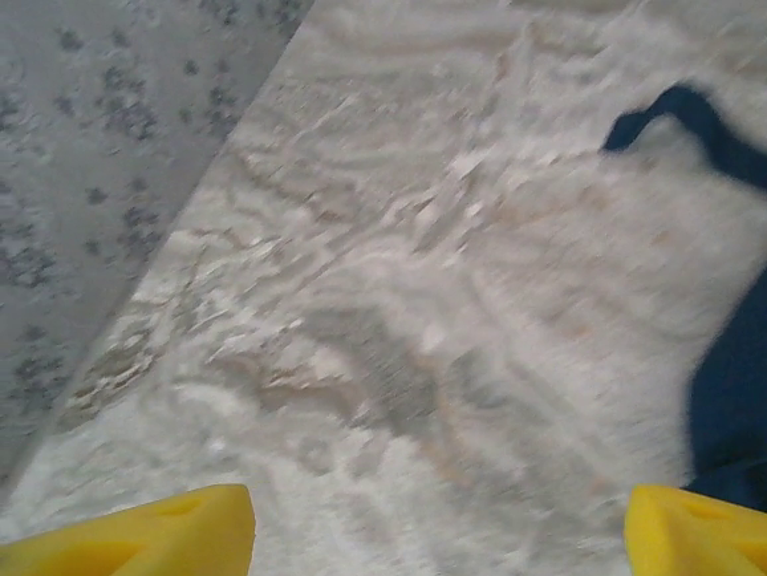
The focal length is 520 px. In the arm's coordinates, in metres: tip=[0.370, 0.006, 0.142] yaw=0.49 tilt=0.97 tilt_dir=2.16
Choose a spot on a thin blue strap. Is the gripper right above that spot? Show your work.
Thin blue strap: at (703, 126)
Spot straight below the gripper: (477, 562)
Error right in the image ≈ 0.128 m
Error up in the image ≈ 0.205 m
Image right, in the arm's axes = (cos(yaw), sin(yaw)) = (cos(0.49), sin(0.49)) = (0.882, 0.471)
Image up, in the arm's axes = (-sin(yaw), cos(yaw)) = (-0.471, 0.882)
Move = error right * image right + error up * image up = 0.128 * (0.882, 0.471) + 0.205 * (-0.471, 0.882) = (0.016, 0.241) m
Goal = tip + move = (0.370, 0.006) + (0.016, 0.241) = (0.386, 0.247) m
Distance to move = sqrt(0.016^2 + 0.241^2) = 0.242 m
Lined up (within 0.02 m)? 0.242 >= 0.02, so no
